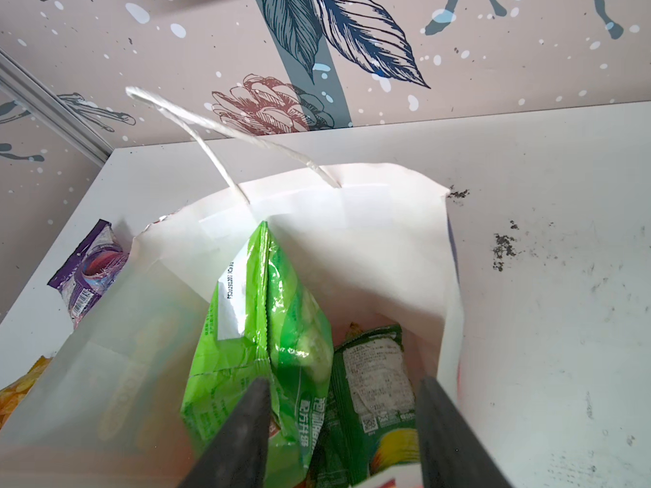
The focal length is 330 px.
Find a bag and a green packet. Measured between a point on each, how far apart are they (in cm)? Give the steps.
Bag: at (94, 438), depth ≈ 18.2 cm
Green packet: at (265, 336), depth ≈ 21.4 cm
Offset across the image ≈ 9.8 cm
Depth offset = 21.4 - 18.2 = 3.2 cm
Total distance = sqrt(offset across the image^2 + depth offset^2) = sqrt(9.8^2 + 3.2^2) = 10.3 cm
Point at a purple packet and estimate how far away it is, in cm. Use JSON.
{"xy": [85, 277], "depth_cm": 50.7}
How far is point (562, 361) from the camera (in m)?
0.33
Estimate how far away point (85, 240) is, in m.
0.58
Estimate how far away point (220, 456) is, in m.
0.07
